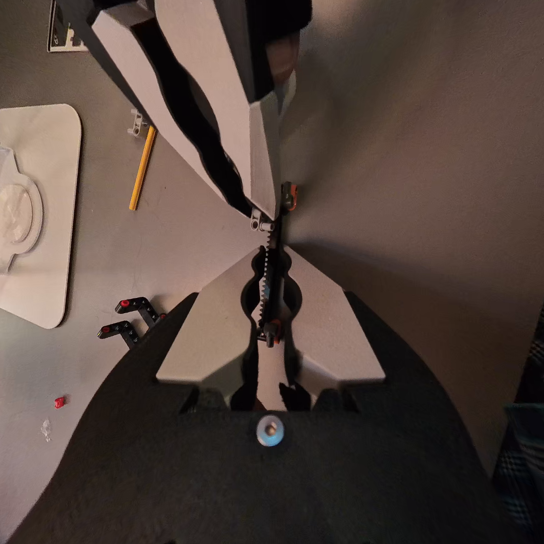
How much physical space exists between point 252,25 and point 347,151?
0.090m

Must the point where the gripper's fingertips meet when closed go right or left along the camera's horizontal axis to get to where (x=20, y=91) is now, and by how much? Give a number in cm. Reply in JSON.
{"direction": "left", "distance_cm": 27.7}

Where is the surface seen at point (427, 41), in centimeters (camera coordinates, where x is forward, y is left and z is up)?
(12.3, -8.4, 12.4)

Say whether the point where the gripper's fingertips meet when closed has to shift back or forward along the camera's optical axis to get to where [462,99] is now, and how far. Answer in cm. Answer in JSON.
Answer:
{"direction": "back", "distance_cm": 3.3}

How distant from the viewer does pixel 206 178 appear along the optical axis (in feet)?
0.413

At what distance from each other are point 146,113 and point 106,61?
0.022 meters

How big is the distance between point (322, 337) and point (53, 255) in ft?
0.960

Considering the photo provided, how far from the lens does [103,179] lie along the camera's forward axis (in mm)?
212

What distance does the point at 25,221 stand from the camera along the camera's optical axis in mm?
237

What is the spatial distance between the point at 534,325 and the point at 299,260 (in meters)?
0.119

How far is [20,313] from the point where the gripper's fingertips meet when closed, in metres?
0.309

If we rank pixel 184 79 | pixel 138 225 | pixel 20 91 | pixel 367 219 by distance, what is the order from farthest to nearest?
pixel 20 91 > pixel 138 225 > pixel 367 219 > pixel 184 79

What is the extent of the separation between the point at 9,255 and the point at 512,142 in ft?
1.435

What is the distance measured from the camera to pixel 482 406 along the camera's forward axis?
0.119 m

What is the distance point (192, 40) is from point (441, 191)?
0.131 metres

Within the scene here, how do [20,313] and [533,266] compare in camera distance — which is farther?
[20,313]

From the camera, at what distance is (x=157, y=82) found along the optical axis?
0.310 ft

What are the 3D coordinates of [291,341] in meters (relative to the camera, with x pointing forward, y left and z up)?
(0.074, -0.006, -0.022)

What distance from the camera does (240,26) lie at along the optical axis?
6.5 centimetres

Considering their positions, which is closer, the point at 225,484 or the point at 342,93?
the point at 225,484

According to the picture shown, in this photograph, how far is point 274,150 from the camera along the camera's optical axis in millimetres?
102

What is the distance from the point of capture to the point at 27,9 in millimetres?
243

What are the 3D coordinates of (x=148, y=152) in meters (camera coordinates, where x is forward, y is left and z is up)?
(0.188, 0.102, 0.098)

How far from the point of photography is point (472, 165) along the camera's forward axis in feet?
0.386

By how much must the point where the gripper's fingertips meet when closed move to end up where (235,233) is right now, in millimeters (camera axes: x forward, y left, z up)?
(15, 27, 13)

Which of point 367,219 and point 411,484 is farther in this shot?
point 367,219

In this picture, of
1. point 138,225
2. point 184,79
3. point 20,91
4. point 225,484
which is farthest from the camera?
point 20,91
